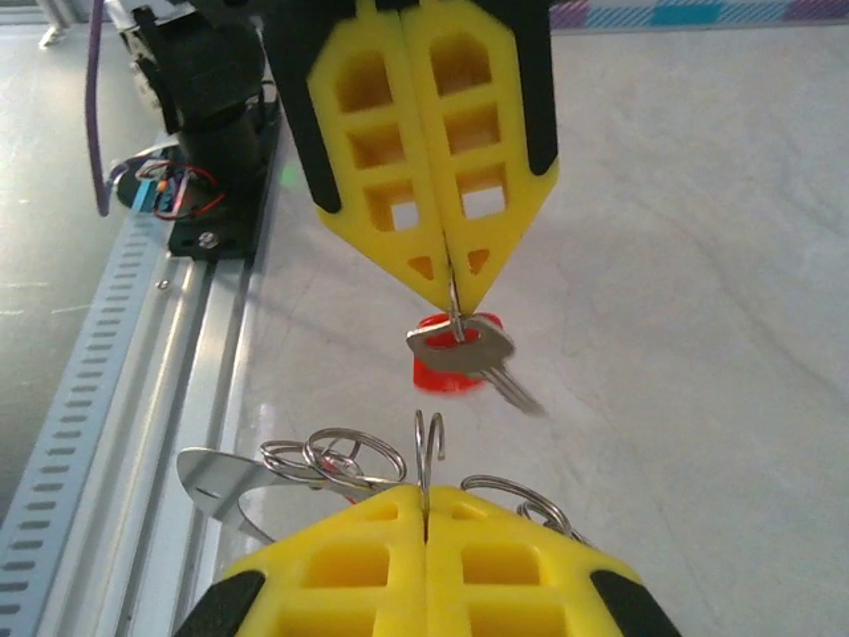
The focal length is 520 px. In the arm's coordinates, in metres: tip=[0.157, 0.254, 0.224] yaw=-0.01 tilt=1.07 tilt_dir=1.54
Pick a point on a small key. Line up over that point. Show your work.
Small key: at (459, 349)
Going straight down, the gripper lands at: (415, 625)
Offset right in the picture ≈ 0.010 m
Offset up in the picture ≈ 0.044 m
Picture right, in the arm's axes = (cos(yaw), sin(yaw)) = (cos(-0.01), sin(-0.01)) = (1.000, -0.010)
Picture up, in the arm's axes = (-sin(yaw), cos(yaw)) = (0.010, 1.000)
Move = offset right * picture right + offset up * picture up = 0.010 * (1.000, -0.010) + 0.044 * (0.010, 1.000) = (0.010, 0.044) m
Target = tip + move = (0.157, 0.254) + (0.010, 0.044) = (0.167, 0.298) m
Length of the move = sqrt(0.010^2 + 0.044^2) = 0.045 m
Lined up already (within 0.02 m)? 0.045 >= 0.02, so no
